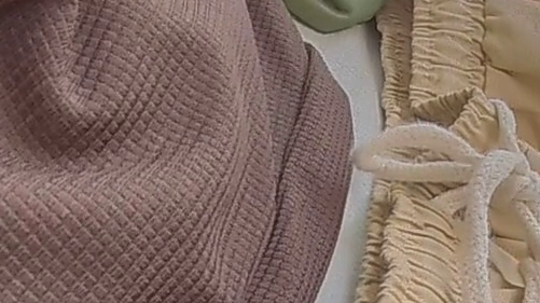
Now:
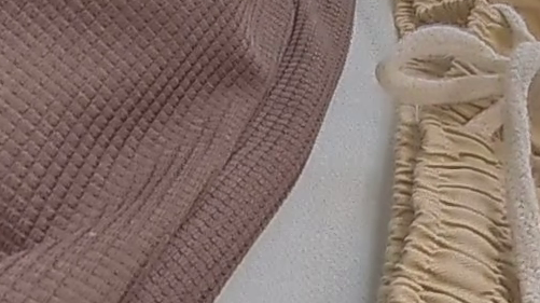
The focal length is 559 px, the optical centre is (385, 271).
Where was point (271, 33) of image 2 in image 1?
[242, 248]
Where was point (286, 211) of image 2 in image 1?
out of view
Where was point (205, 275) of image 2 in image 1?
out of view
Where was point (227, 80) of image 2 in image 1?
out of view
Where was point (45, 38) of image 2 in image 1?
out of view
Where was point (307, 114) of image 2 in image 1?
out of view
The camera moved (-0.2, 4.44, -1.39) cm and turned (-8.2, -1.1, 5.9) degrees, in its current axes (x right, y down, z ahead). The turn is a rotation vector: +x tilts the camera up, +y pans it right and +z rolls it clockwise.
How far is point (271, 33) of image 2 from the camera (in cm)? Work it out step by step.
Match in image 1: (242, 248)
Lens distortion: too large to triangulate
Depth ≈ 14.6 cm
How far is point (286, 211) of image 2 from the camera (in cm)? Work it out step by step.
Match in image 1: out of view, so can't triangulate
Depth ≈ 13.7 cm
